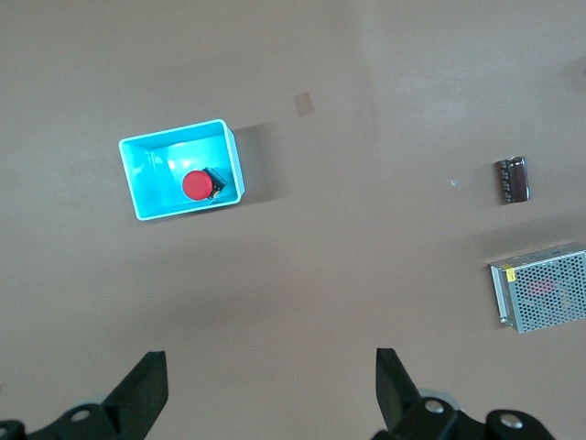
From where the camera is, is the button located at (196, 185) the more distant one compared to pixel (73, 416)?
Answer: yes
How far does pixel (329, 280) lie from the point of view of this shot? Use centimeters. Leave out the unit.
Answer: 55
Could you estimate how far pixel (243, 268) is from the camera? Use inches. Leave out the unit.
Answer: 22
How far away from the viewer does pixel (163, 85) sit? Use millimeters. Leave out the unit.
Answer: 512
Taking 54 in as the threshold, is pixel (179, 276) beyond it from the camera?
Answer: no
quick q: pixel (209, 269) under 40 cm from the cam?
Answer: no
